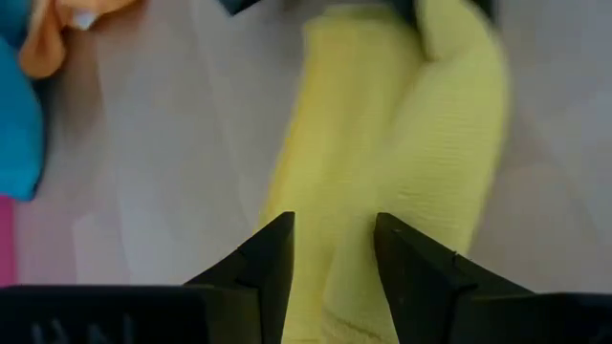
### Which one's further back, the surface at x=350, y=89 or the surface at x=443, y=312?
My answer is the surface at x=350, y=89.

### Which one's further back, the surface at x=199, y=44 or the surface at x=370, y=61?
My answer is the surface at x=199, y=44.

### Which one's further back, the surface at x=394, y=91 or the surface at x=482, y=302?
My answer is the surface at x=394, y=91.

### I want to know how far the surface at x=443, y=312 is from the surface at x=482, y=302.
I get 0.5 inches.

